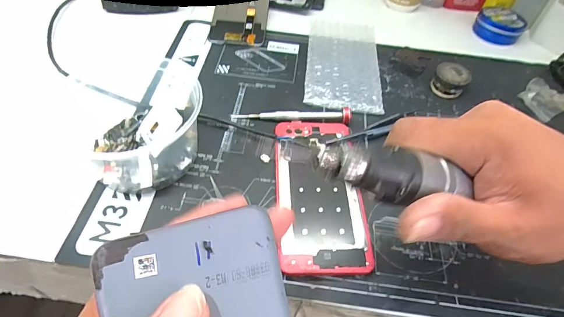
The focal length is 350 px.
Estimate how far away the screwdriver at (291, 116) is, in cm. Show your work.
Edges: (230, 116), (351, 116)
True span parallel to the image plane ≈ 12.4 cm
Span in the image = 351 - 230 = 121 px
Depth = focal length * true span / span in the image = 350 * 12.4 / 121 = 35.9 cm
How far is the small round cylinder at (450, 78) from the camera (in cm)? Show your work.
Edges: (430, 80), (471, 80)
True span parallel to the image plane ≈ 4.6 cm
Span in the image = 471 - 430 = 41 px
Depth = focal length * true span / span in the image = 350 * 4.6 / 41 = 39.3 cm
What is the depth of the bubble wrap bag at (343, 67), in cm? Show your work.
Edges: (337, 22), (337, 109)
True span parallel to the image plane ≈ 10.5 cm
Span in the image = 109 - 22 = 87 px
Depth = focal length * true span / span in the image = 350 * 10.5 / 87 = 42.2 cm
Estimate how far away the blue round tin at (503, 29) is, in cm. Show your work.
Edges: (472, 26), (527, 26)
True span parallel to the image plane ≈ 7.6 cm
Span in the image = 527 - 472 = 55 px
Depth = focal length * true span / span in the image = 350 * 7.6 / 55 = 48.4 cm
